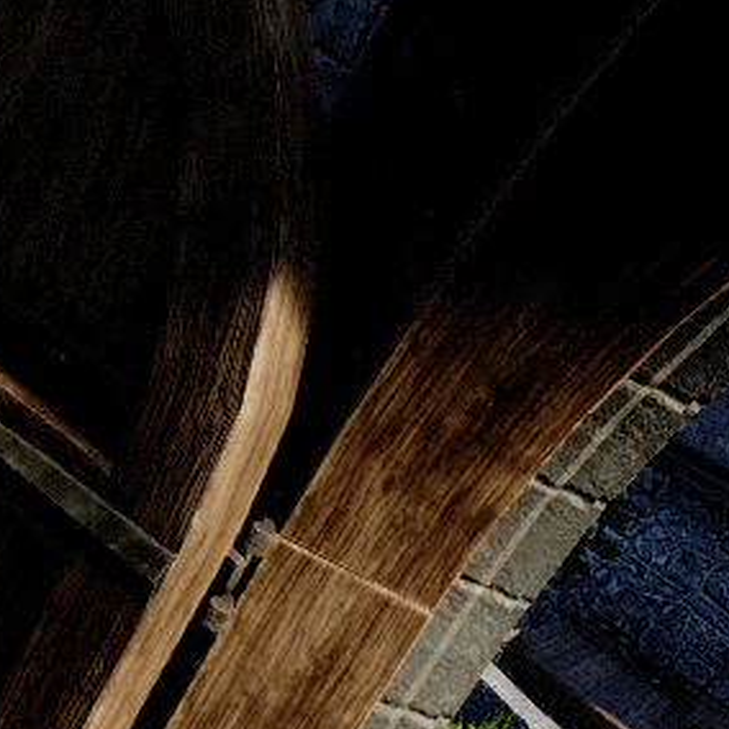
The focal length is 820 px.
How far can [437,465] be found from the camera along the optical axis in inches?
67.2

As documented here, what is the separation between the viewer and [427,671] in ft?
6.68

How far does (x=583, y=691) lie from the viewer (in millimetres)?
13617

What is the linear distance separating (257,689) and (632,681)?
16.0 m

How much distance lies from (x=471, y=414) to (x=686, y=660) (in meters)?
18.3

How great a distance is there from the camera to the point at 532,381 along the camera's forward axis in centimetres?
161

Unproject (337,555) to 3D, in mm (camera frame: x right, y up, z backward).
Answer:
(-60, -431, -1755)

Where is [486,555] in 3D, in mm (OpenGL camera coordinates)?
(296, -481, -1971)

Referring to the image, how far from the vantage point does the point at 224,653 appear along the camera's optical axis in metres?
1.78

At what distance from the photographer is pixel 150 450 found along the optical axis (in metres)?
1.57

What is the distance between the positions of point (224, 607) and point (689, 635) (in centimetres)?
1820

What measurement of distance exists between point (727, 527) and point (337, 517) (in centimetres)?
1795

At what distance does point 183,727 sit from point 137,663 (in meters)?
0.31

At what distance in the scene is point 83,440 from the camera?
5.45 ft

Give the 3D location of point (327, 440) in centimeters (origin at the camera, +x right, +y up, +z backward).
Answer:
(-8, -17, -173)

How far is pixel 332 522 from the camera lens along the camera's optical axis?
5.69 feet

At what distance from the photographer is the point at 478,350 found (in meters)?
1.59
